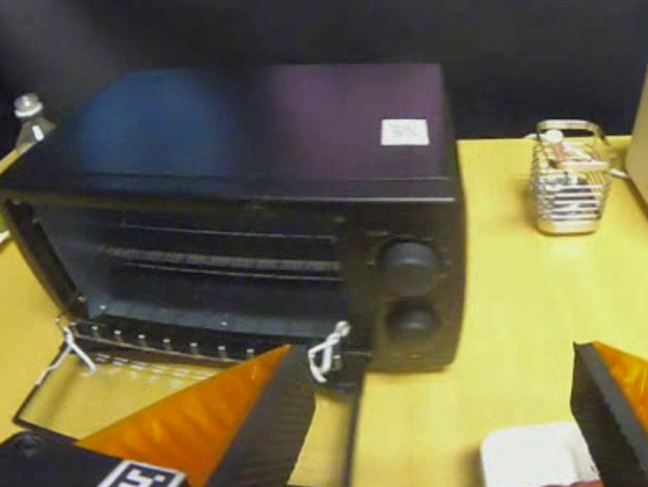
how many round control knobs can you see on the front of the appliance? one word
Two

Identify whichever of the point at pixel column 31, row 121 and the black toaster oven at pixel column 247, row 208 lies farther from the camera.
Depth comparison of the point at pixel column 31, row 121 and the black toaster oven at pixel column 247, row 208: the farther is the point at pixel column 31, row 121.

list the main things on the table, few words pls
toaster oven, wire basket, clear bottle, white dish

depth from camera for the surface at column 18, row 170
In cm, please.
The depth at the surface at column 18, row 170 is 34.5 centimetres.

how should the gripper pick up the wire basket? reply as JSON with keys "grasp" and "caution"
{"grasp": "close on the handle at the top and lift straight up", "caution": "keep it level so the contents don't spill"}

